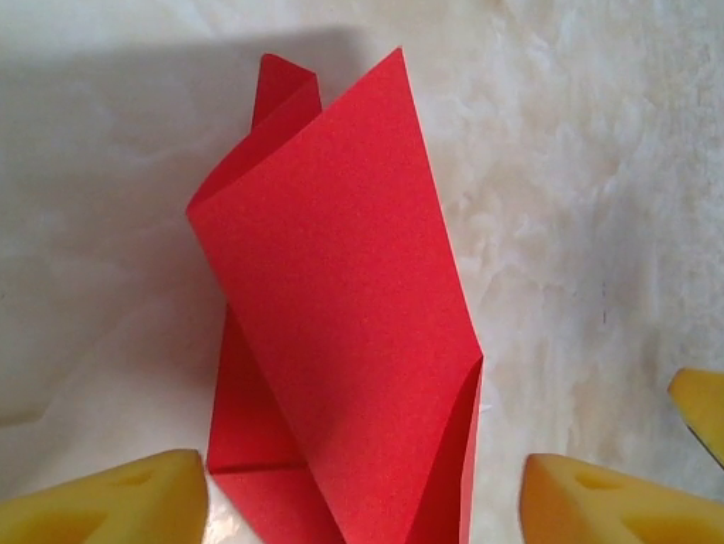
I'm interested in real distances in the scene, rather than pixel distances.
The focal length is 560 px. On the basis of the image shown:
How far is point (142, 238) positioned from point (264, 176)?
3.6 cm

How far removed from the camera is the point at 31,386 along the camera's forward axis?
3.87 inches

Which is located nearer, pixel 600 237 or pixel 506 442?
pixel 506 442

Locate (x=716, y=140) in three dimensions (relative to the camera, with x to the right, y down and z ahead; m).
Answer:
(0.275, -0.102, 0.431)

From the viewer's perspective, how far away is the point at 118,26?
11.1 cm

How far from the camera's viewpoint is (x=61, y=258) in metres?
0.102

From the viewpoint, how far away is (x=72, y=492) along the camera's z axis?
0.074m

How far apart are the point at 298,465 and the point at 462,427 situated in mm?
58

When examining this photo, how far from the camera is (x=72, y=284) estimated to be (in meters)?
0.104

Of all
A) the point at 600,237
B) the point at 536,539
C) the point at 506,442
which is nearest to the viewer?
the point at 536,539

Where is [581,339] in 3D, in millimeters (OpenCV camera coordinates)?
(100, 31, 252)

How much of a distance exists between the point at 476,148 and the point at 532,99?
1.91 inches

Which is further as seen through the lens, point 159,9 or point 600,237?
point 600,237

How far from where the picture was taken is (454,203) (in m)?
0.188

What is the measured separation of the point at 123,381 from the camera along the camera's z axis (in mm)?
110

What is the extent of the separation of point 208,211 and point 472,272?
128 mm

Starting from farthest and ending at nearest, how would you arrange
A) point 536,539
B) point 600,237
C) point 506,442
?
point 600,237
point 506,442
point 536,539

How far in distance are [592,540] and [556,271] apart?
182 mm

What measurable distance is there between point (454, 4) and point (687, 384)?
0.723 ft

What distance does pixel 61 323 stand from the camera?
0.335 feet

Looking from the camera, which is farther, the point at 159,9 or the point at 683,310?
the point at 683,310

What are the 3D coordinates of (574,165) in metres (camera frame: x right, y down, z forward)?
(0.097, -0.049, 0.254)

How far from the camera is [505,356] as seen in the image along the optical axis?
0.207 metres
